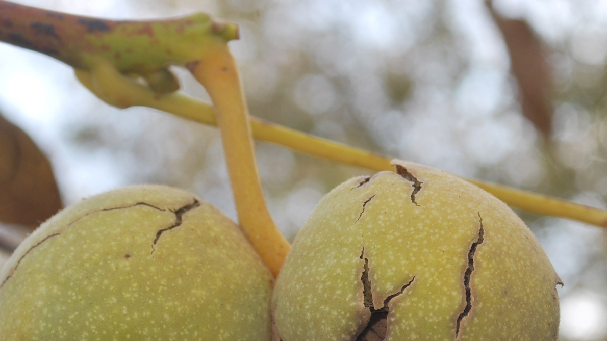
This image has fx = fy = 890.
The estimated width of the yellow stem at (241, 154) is 0.2 in.
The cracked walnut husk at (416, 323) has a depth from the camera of 5.2 in.
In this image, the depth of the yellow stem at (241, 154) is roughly 6.6 in.
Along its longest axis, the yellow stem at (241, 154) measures 1.7 in.
